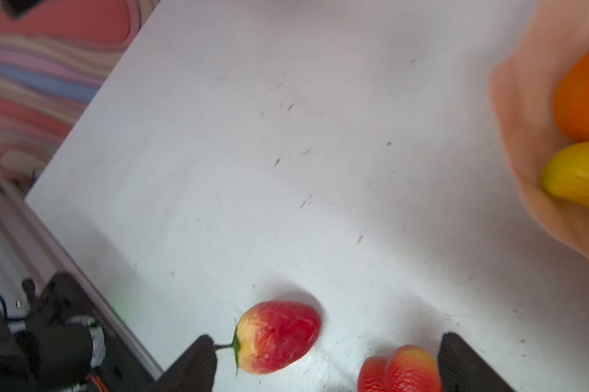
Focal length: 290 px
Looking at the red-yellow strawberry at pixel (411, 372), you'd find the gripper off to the left in this shot.
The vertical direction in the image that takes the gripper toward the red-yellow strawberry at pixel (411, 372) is down.
